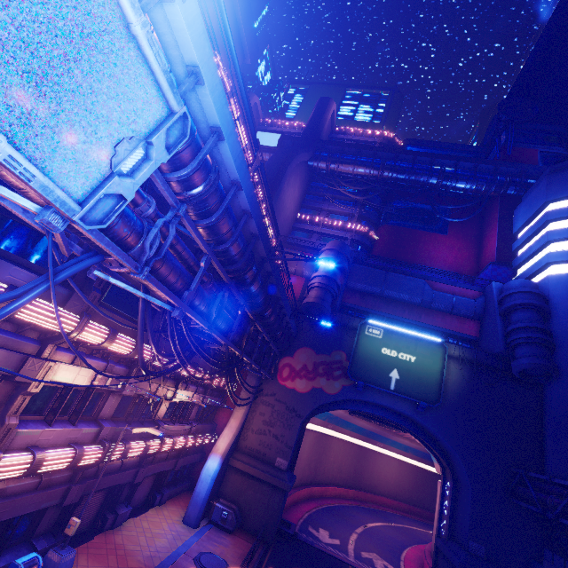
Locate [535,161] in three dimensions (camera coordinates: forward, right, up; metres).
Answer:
(39.78, 35.24, 17.09)

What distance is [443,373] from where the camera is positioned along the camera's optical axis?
78.3ft

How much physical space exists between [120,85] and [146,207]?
402 cm

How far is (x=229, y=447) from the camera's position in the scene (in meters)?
21.5

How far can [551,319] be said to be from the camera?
24.3 m

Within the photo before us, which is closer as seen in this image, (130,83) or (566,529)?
(130,83)

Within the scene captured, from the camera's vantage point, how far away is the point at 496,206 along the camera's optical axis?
125 feet

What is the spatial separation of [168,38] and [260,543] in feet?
90.8

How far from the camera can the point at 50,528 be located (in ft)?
40.5

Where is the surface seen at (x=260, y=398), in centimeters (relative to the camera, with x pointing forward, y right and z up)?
(2555, -212, -1026)

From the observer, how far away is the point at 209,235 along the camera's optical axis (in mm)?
10125

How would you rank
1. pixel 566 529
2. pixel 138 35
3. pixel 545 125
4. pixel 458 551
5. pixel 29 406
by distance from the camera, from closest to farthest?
1. pixel 138 35
2. pixel 29 406
3. pixel 566 529
4. pixel 458 551
5. pixel 545 125

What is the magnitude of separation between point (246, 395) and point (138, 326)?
55.6 feet

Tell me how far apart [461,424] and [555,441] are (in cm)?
594

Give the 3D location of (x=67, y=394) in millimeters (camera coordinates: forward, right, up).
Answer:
(11289, -8590, -4392)

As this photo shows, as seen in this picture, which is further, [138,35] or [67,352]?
[67,352]

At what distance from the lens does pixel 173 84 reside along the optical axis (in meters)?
5.30

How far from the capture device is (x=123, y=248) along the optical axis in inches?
283

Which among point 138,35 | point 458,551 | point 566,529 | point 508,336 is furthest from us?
point 508,336

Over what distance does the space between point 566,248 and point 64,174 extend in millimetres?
37139

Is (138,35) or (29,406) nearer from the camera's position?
(138,35)

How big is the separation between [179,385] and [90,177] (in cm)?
1687

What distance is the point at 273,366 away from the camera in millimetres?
25375
